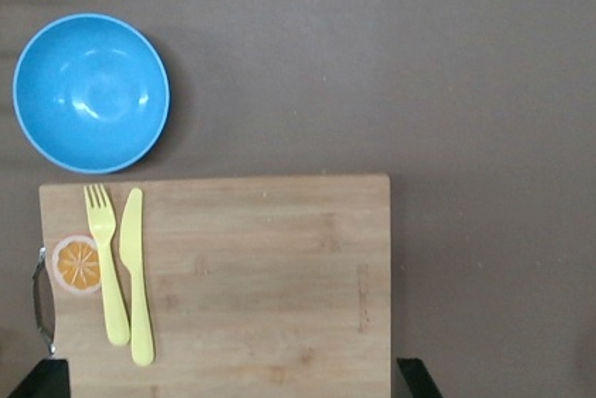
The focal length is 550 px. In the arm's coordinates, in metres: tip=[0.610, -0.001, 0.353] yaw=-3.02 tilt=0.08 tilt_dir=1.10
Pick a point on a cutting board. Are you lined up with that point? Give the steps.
Cutting board: pixel (268, 266)
Spot straight below the gripper: (275, 169)
Error right in the picture ~ -0.007 m
Error up in the picture ~ -0.091 m
Picture right, in the arm's axes = (cos(yaw), sin(yaw)) = (cos(-3.02), sin(-3.02)) = (-0.993, -0.121)
Picture up, in the arm's axes = (-sin(yaw), cos(yaw)) = (0.121, -0.993)
Move = error right * picture right + error up * picture up = -0.007 * (-0.993, -0.121) + (-0.091) * (0.121, -0.993) = (-0.004, 0.091) m
New position = tip + move = (0.610, -0.001) + (-0.004, 0.091) = (0.606, 0.090) m
Length of the move = sqrt((-0.004)**2 + 0.091**2) = 0.091 m
Lined up (within 0.02 m)? 0.091 >= 0.02, so no
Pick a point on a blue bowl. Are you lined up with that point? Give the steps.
Blue bowl: pixel (91, 82)
Spot straight below the gripper: (275, 169)
Error right in the picture ~ -0.167 m
Error up in the picture ~ 0.084 m
Picture right, in the arm's axes = (cos(yaw), sin(yaw)) = (cos(-3.02), sin(-3.02)) = (-0.993, -0.121)
Picture up, in the arm's axes = (-sin(yaw), cos(yaw)) = (0.121, -0.993)
Move = error right * picture right + error up * picture up = -0.167 * (-0.993, -0.121) + 0.084 * (0.121, -0.993) = (0.176, -0.063) m
New position = tip + move = (0.610, -0.001) + (0.176, -0.063) = (0.786, -0.064) m
Length of the move = sqrt(0.176**2 + (-0.063)**2) = 0.187 m
Lined up (within 0.02 m)? 0.187 >= 0.02, so no
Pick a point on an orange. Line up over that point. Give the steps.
Orange: pixel (75, 259)
Spot straight below the gripper: (275, 169)
Error right in the picture ~ -0.189 m
Error up in the picture ~ -0.083 m
Picture right, in the arm's axes = (cos(yaw), sin(yaw)) = (cos(-3.02), sin(-3.02)) = (-0.993, -0.121)
Picture up, in the arm's axes = (-sin(yaw), cos(yaw)) = (0.121, -0.993)
Move = error right * picture right + error up * picture up = -0.189 * (-0.993, -0.121) + (-0.083) * (0.121, -0.993) = (0.178, 0.105) m
New position = tip + move = (0.610, -0.001) + (0.178, 0.105) = (0.788, 0.104) m
Length of the move = sqrt(0.178**2 + 0.105**2) = 0.207 m
Lined up to begin with (within 0.02 m)? 0.207 >= 0.02, so no
